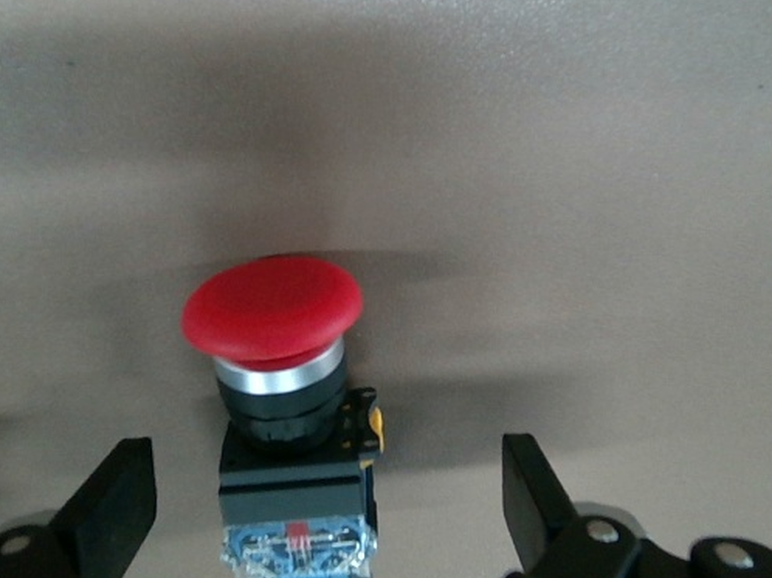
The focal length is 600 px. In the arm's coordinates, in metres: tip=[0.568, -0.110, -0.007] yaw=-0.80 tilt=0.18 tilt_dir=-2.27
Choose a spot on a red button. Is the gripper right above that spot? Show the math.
Red button: pixel (265, 315)
Going straight down, the gripper lands at: (328, 446)
Gap right in the picture ≈ -0.012 m
Gap up in the picture ≈ 0.049 m
Picture right, in the arm's axes = (cos(yaw), sin(yaw)) = (cos(-0.80), sin(-0.80)) = (0.697, -0.717)
Picture up, in the arm's axes = (-sin(yaw), cos(yaw)) = (0.717, 0.697)
Move = gap right × picture right + gap up × picture up = -0.012 × (0.697, -0.717) + 0.049 × (0.717, 0.697) = (0.027, 0.043) m
New position = tip + move = (0.568, -0.110) + (0.027, 0.043) = (0.595, -0.067) m
Length of the move = √(0.027² + 0.043²) = 0.051 m
Lined up (within 0.02 m)? 0.051 ≥ 0.02, so no
